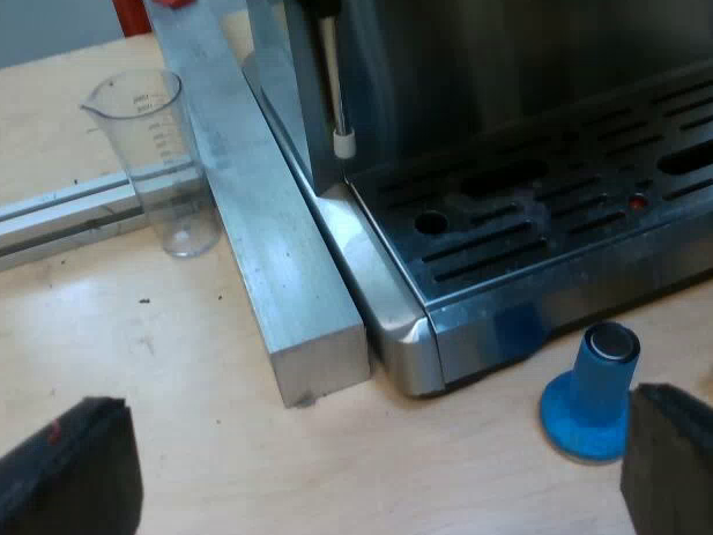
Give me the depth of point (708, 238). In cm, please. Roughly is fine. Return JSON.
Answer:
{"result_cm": 38}
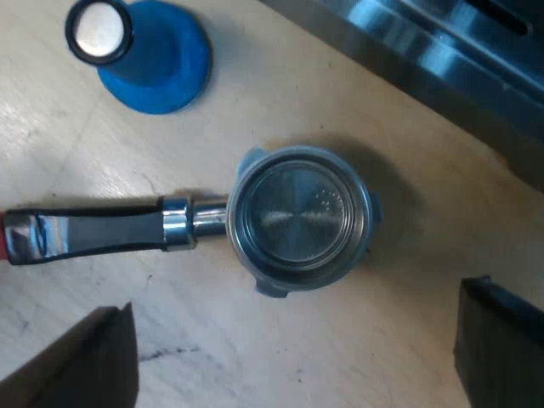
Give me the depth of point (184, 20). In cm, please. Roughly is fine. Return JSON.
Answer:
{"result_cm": 23}
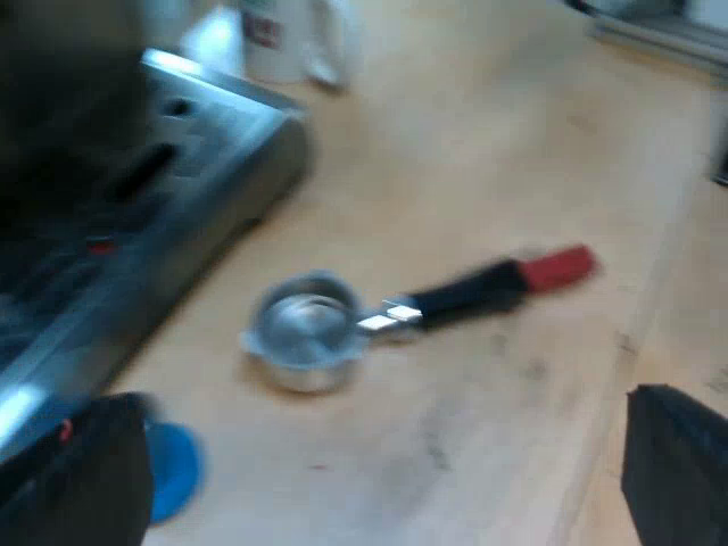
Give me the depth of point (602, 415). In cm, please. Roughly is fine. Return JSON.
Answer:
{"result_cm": 38}
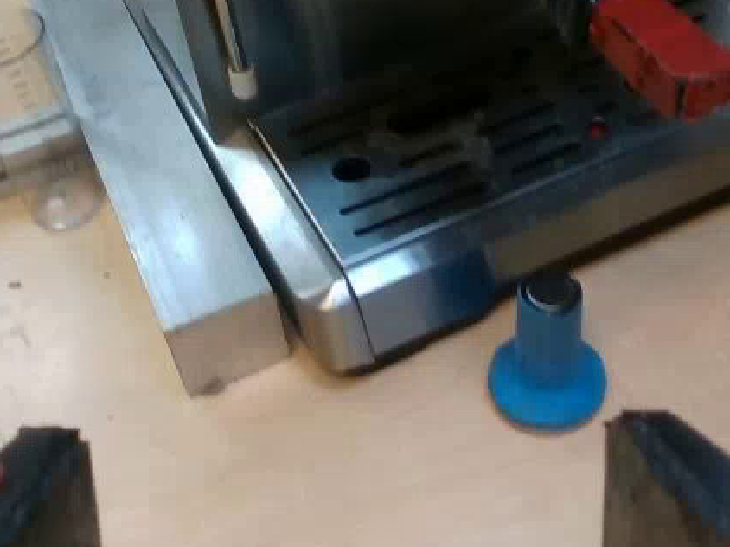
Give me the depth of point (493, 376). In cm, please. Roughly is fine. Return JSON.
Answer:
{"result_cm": 46}
